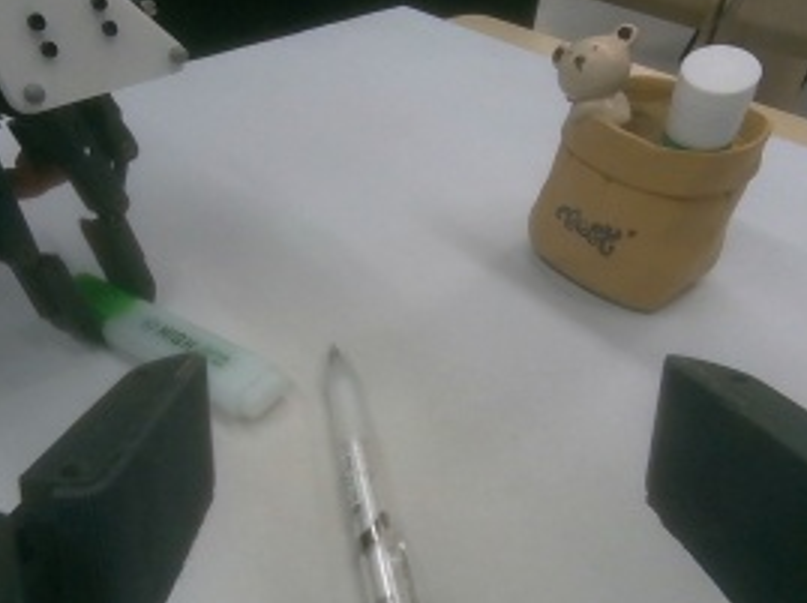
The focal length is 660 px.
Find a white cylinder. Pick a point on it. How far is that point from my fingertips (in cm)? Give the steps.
Where the fingertips would meet: pixel (422, 386), depth ≈ 11.2 cm
White cylinder: pixel (712, 94), depth ≈ 22.0 cm
Forward = object depth - fingertip depth = 22.0 - 11.2 = 10.8 cm
Right of the fingertips ≈ 10.7 cm
Down from the fingertips ≈ -9.3 cm
Distance = sqrt(forward^2 + right^2 + down^2) = sqrt(10.8^2 + 10.7^2 + (-9.3)^2) = 17.8 cm
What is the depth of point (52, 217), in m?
0.348
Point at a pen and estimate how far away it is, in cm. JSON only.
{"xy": [376, 514], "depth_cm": 20.3}
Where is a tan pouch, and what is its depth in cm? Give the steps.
Position in the image: (643, 211)
Edge pixels: (557, 159), (728, 222)
Apparent size = sqrt((728 - 557)^2 + (222 - 159)^2) = 182 px
Real size ≈ 7.4 cm
Distance = focal length * real size / apparent size = 660 * 7.4 / 182 = 26.8 cm
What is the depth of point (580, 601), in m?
0.191
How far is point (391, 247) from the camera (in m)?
0.328
